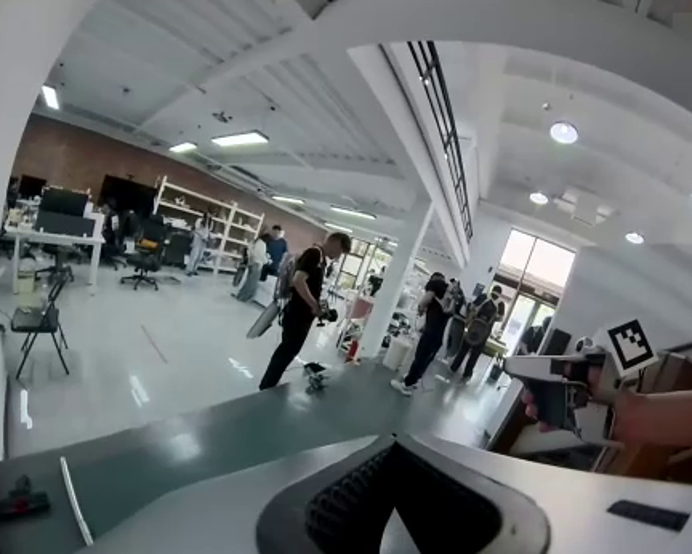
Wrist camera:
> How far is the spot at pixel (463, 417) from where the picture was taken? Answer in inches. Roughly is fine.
around 89 inches
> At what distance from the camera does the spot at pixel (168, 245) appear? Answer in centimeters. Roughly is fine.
around 439 centimeters
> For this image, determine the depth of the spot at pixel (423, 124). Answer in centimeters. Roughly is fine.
around 211 centimeters
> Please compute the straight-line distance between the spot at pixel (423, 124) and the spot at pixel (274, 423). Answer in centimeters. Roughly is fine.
around 282 centimeters
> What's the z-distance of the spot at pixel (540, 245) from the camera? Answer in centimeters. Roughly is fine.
around 660 centimeters
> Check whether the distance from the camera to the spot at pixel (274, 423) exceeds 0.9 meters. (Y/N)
Y
